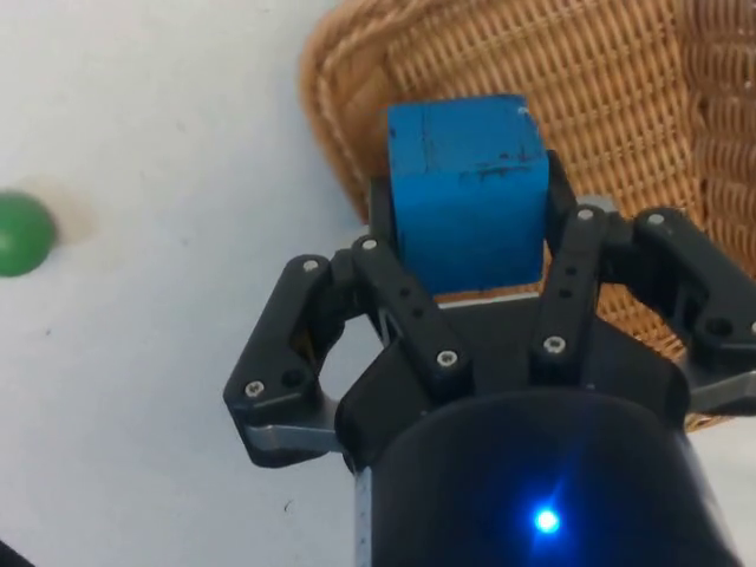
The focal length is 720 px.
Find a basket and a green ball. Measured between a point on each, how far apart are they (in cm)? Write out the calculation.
Basket: pixel (639, 88), depth ≈ 34.0 cm
Green ball: pixel (27, 227), depth ≈ 36.6 cm
Gap across the image ≈ 30.6 cm
Depth gap = 36.6 - 34.0 = 2.6 cm
Distance = √(gap across the image² + depth gap²) = √(30.6² + 2.6²) = 30.7 cm
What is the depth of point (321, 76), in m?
0.28
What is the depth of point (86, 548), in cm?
58.7
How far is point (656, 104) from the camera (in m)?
0.35
